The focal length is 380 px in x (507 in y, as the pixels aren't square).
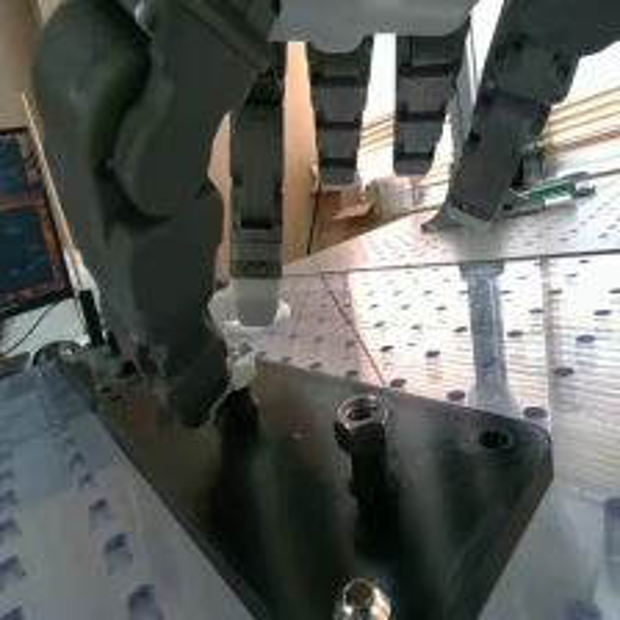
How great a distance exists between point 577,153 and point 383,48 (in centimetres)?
160.5

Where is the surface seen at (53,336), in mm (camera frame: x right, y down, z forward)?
(-710, 57, 1026)

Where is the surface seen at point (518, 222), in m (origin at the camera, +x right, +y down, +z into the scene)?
(0.208, -0.066, 0.383)

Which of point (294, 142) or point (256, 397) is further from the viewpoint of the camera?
point (294, 142)

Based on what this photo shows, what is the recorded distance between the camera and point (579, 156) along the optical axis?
2120 mm

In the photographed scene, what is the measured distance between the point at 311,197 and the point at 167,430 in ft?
11.395

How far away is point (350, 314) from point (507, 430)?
158mm

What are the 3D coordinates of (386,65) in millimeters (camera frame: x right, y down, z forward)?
(584, -1486, 3053)

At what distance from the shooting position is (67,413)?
22.3 centimetres

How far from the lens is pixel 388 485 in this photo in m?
0.088

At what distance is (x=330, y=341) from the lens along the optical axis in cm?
21.0

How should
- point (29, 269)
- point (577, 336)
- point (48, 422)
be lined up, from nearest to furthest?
point (577, 336)
point (48, 422)
point (29, 269)

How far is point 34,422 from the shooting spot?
0.225 meters

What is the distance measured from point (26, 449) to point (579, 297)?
0.274m

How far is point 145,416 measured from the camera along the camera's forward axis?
0.547 feet

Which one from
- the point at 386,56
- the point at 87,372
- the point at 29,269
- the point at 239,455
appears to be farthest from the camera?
the point at 386,56

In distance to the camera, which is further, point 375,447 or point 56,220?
point 56,220

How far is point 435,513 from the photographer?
0.079 metres

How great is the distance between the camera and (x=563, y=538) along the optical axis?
0.073 metres

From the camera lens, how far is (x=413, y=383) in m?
0.145

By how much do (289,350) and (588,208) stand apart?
12.53 inches

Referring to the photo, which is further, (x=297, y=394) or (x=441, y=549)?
(x=297, y=394)

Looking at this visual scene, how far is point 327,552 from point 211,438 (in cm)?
6.7
